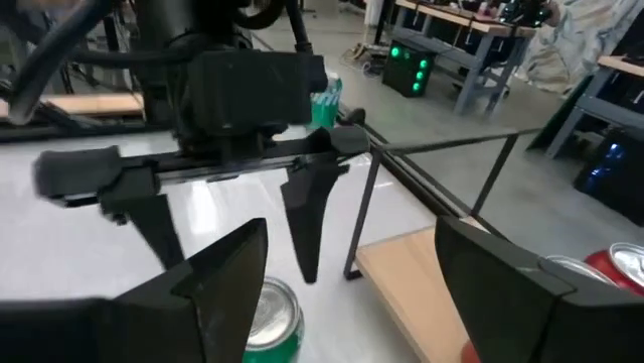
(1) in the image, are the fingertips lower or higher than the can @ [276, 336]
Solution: higher
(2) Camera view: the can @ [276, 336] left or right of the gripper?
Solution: left
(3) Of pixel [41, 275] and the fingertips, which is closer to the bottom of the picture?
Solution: pixel [41, 275]
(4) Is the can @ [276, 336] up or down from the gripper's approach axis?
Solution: down
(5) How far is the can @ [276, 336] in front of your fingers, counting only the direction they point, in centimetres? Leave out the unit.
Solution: 5.9
